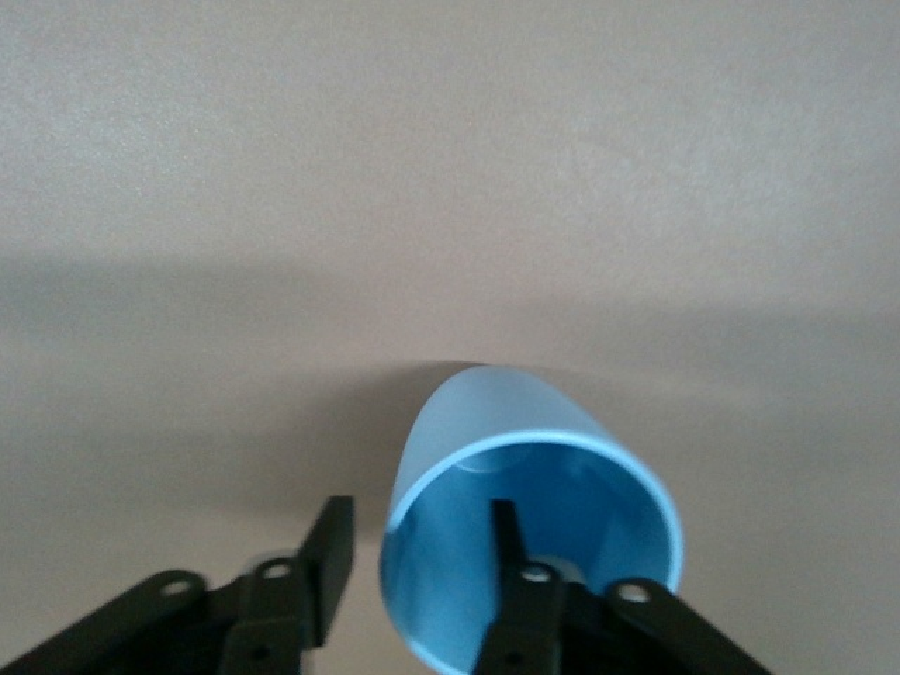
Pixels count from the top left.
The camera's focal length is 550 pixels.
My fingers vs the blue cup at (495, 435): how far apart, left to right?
2.1 centimeters to the right to line up with the blue cup at (495, 435).

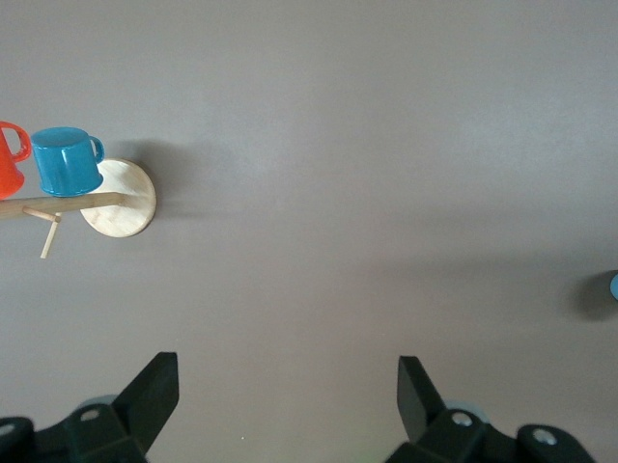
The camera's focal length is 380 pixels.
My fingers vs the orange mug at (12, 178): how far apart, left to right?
29.1 centimeters to the left to line up with the orange mug at (12, 178).

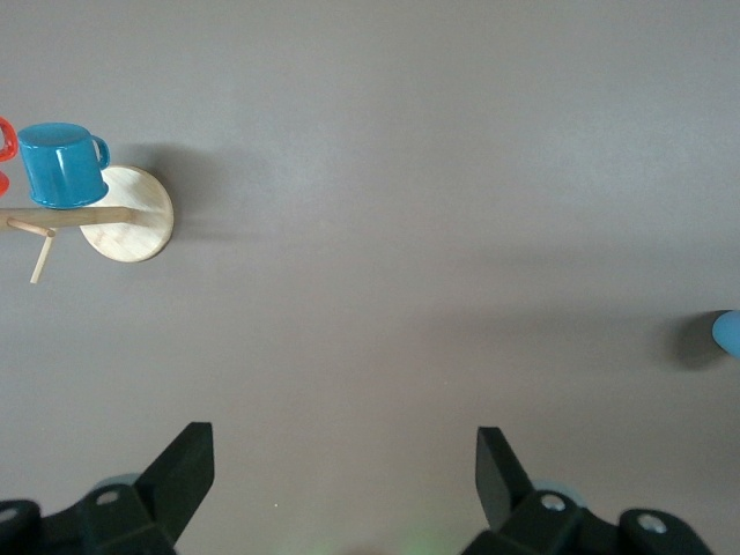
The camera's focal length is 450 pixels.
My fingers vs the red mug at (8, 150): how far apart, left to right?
31.1 centimeters to the left to line up with the red mug at (8, 150).

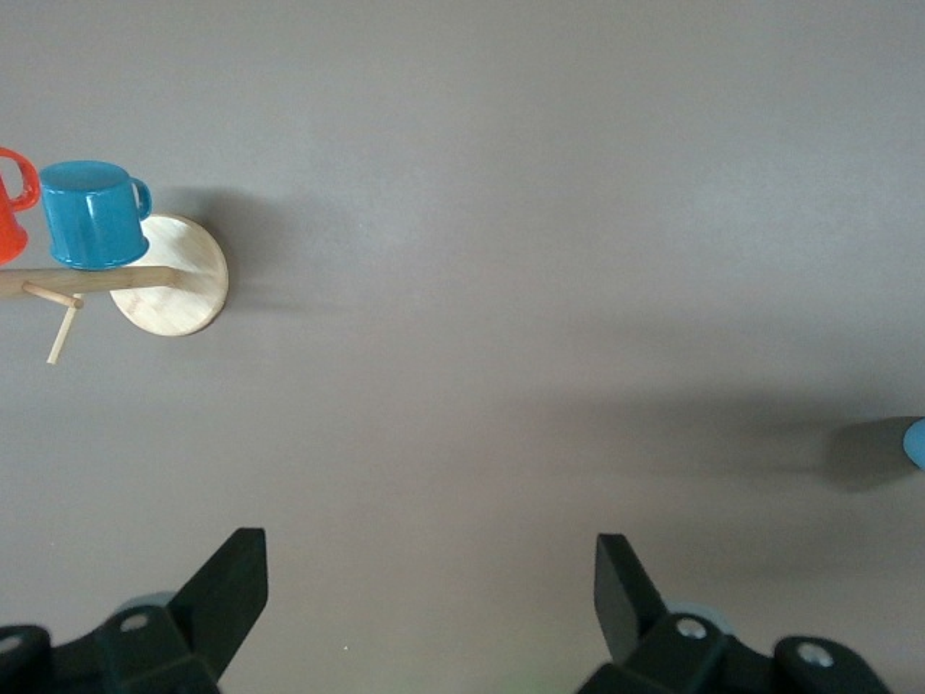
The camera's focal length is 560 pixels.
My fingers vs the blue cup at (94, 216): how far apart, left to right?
29.1 centimeters to the left to line up with the blue cup at (94, 216).

